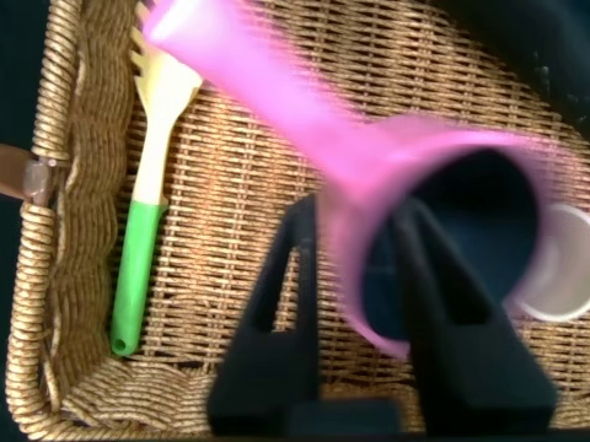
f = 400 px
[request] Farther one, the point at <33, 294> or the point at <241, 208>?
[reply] That's the point at <241, 208>.
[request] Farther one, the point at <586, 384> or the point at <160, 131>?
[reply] That's the point at <586, 384>.
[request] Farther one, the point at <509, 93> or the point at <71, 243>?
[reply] That's the point at <509, 93>.
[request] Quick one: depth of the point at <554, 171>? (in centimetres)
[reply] 22.2 cm from the camera.
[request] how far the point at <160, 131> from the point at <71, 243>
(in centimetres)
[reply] Somewhere around 6.5 cm.
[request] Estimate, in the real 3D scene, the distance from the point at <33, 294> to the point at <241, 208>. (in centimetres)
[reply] Around 9.8 cm.
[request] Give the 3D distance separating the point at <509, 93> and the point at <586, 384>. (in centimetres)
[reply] Straight line: 17.9 cm.
